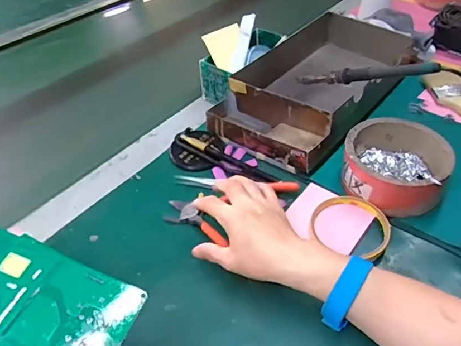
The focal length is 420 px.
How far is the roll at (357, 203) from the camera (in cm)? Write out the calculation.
Edge pixels: (313, 211), (390, 238)
Real size parallel to the image plane ≈ 9.0 cm
Size in the image = √((390 − 313)² + (238 − 211)²) = 82 px
Depth = focal length × real size ÷ size in the image = 420 × 9.0 ÷ 82 = 46.1 cm
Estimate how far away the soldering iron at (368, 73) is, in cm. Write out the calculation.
Edge pixels: (297, 80), (441, 68)
Real size parallel to the image plane ≈ 19.5 cm
Size in the image = √((441 − 297)² + (80 − 68)²) = 144 px
Depth = focal length × real size ÷ size in the image = 420 × 19.5 ÷ 144 = 56.9 cm
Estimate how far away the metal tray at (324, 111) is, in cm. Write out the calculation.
Edge pixels: (207, 127), (411, 39)
Real size parallel to the image plane ≈ 33.3 cm
Size in the image = √((411 − 207)² + (127 − 39)²) = 222 px
Depth = focal length × real size ÷ size in the image = 420 × 33.3 ÷ 222 = 63.0 cm
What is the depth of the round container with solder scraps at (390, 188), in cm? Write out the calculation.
Edge pixels: (342, 167), (454, 166)
Real size parallel to the image plane ≈ 13.4 cm
Size in the image = √((454 − 342)² + (167 − 166)²) = 112 px
Depth = focal length × real size ÷ size in the image = 420 × 13.4 ÷ 112 = 50.2 cm
